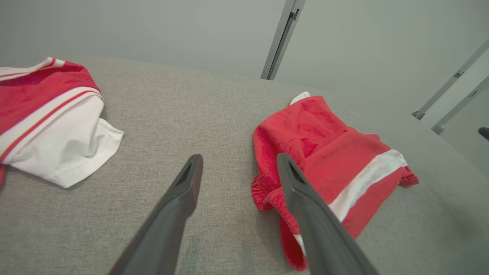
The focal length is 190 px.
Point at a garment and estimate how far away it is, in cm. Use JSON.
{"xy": [353, 169], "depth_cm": 19.6}
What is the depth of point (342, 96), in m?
0.515
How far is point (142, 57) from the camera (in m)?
0.612
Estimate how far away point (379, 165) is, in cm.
23.5
